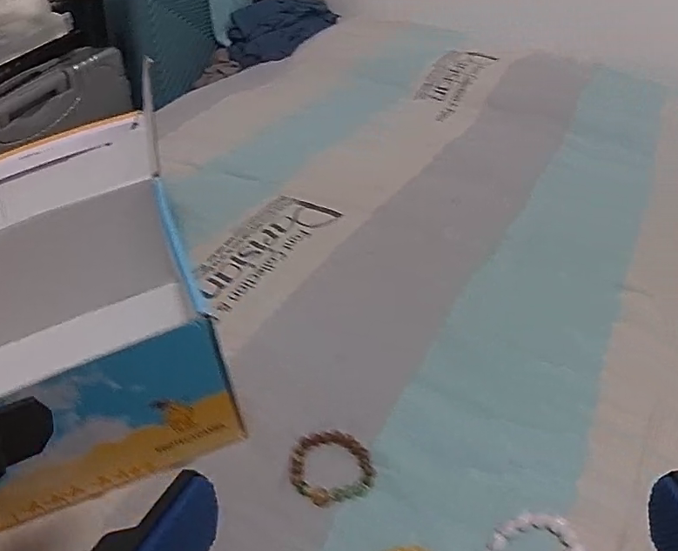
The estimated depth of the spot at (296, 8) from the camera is 114.6 cm.
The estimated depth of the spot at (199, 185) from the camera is 71.9 cm.
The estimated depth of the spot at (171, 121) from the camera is 92.5 cm.
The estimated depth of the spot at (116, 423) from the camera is 32.3 cm.
